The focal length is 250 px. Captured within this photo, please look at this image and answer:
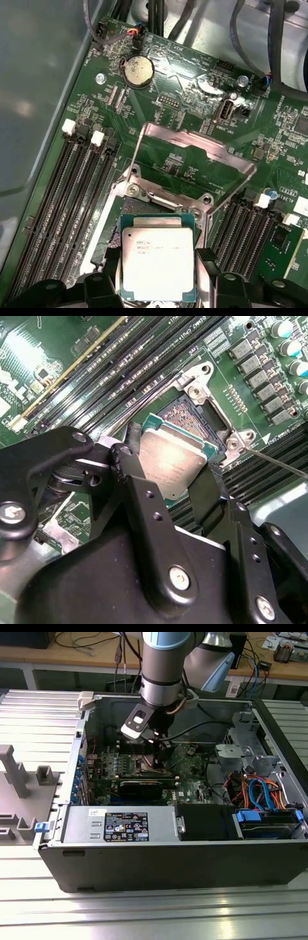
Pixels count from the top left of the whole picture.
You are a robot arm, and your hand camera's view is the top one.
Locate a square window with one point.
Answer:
(195, 144)

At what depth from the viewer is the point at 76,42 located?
0.545ft

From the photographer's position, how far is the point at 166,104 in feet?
0.601

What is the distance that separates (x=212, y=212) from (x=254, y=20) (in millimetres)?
151

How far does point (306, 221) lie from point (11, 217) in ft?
0.684

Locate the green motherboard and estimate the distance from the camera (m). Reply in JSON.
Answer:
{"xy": [272, 137], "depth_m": 0.184}

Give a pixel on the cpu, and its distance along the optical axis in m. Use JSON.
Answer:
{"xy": [158, 260], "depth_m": 0.146}

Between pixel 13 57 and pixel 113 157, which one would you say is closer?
pixel 13 57

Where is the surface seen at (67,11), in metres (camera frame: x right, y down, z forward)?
(-0.049, -0.080, 0.141)

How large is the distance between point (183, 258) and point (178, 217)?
0.023 meters

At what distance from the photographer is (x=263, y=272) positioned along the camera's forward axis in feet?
0.551

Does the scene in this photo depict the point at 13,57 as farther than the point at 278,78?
No

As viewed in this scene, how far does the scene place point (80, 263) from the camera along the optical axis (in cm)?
18.1

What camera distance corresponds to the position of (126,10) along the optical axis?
199 mm

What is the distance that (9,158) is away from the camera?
5.45 inches

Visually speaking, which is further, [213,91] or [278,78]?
[213,91]

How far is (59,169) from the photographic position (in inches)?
7.00

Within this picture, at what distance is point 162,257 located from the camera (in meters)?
0.146

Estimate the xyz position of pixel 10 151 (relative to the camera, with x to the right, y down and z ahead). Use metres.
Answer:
(-0.080, -0.001, 0.138)

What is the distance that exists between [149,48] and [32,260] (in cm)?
17.6
